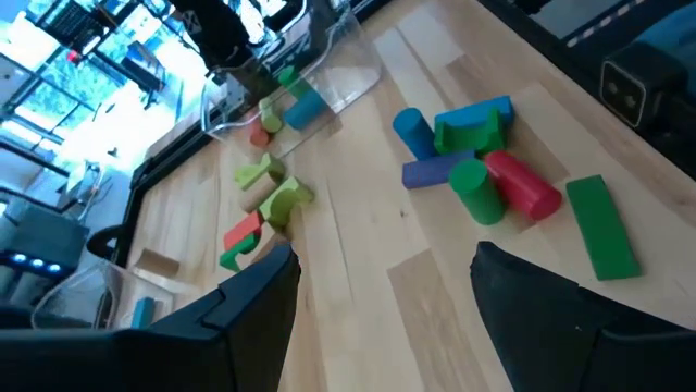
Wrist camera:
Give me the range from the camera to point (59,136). Approx. 397 centimeters.
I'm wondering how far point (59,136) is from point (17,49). Approx. 92 centimeters.
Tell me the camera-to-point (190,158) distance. Approx. 72 centimeters.
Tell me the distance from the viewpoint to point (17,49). Approx. 346 centimeters.
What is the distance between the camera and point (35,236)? Approx. 284 centimeters.
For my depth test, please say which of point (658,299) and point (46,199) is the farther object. Point (46,199).
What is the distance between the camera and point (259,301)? Approx. 7 centimeters.
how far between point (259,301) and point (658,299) Approx. 26 centimeters.
